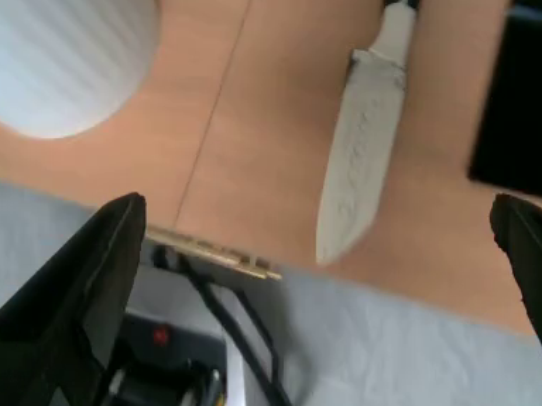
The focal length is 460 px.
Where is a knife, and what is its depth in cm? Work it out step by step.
Position in the image: (376, 81)
Edge pixels: (341, 106), (399, 119)
Apparent size = √((399 − 341)² + (119 − 106)²) = 59 px
Actual size ≈ 4.4 cm
Distance = focal length × actual size ÷ apparent size = 460 × 4.4 ÷ 59 = 34.3 cm
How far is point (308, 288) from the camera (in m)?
1.107
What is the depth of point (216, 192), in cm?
35.5
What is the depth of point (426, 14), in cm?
36.3
